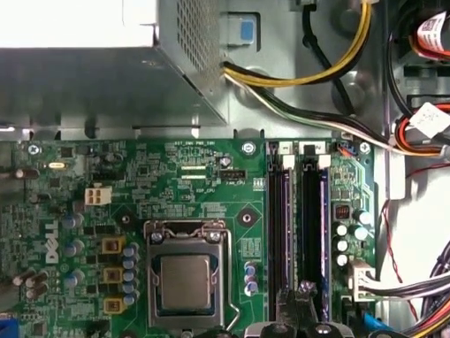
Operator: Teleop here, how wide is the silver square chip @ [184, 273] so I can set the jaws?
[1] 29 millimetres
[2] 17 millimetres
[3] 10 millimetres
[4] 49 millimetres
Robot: [1]
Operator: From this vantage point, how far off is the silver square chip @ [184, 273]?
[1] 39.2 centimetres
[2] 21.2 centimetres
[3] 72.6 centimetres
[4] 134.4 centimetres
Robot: [2]
